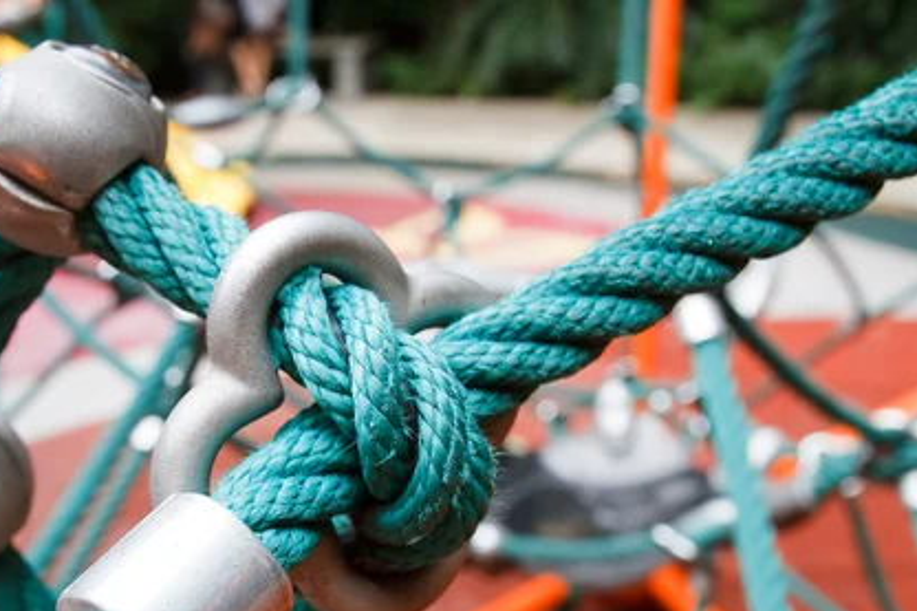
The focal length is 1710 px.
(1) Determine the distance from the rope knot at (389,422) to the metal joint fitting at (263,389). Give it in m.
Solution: 0.036 metres
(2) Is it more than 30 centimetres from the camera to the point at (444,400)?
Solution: yep
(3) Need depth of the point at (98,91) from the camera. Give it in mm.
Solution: 495 millimetres
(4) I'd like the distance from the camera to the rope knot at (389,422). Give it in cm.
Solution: 46.5 centimetres
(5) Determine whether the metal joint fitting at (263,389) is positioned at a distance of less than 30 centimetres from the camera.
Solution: nope
